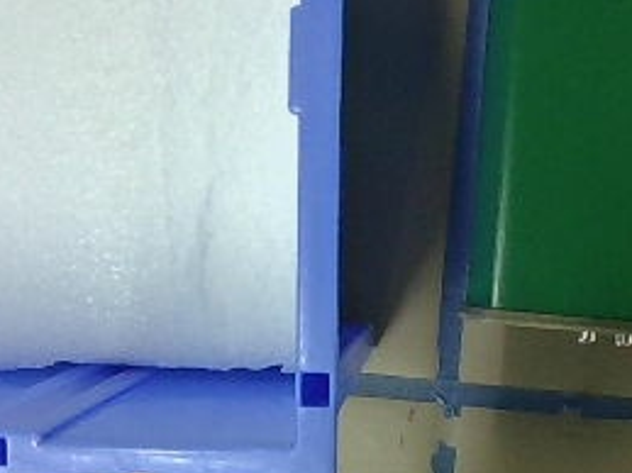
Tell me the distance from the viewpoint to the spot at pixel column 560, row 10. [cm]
38.8 cm.
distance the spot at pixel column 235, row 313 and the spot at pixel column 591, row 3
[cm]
17.6 cm.
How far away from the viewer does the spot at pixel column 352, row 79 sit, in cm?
46.8 cm.
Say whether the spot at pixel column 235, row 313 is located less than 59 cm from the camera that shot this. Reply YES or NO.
YES.
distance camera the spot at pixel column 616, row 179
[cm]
38.6 cm.
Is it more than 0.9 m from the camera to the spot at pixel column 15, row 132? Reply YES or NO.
NO.
